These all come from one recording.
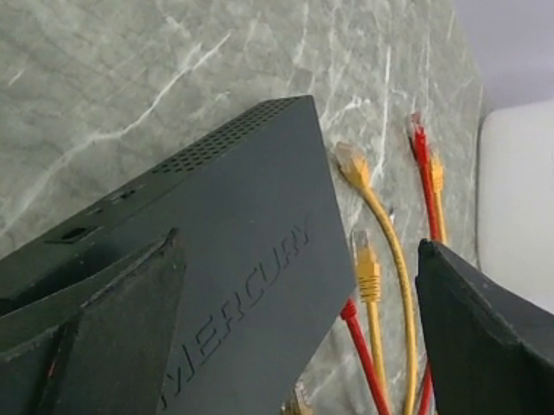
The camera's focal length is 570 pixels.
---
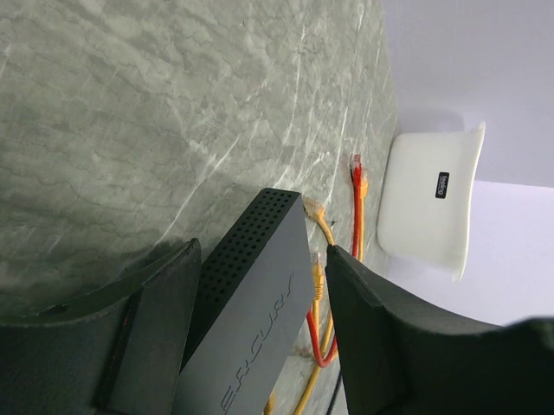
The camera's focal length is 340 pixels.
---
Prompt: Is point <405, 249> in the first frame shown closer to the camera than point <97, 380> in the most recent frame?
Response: no

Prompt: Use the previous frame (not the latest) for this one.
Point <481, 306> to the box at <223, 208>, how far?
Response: about 4.4 inches

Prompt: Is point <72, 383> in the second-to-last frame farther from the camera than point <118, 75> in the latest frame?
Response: no

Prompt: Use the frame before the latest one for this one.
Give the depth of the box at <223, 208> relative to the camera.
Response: about 7.6 inches

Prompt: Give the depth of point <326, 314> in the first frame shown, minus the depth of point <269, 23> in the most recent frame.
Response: 2.4 inches

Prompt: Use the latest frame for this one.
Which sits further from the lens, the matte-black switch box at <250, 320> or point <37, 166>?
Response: the matte-black switch box at <250, 320>

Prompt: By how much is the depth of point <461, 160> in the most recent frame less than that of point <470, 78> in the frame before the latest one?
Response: 4.0 inches

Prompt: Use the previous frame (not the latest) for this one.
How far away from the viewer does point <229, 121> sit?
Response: about 9.4 inches

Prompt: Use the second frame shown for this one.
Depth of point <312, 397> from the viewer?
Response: about 15.7 inches

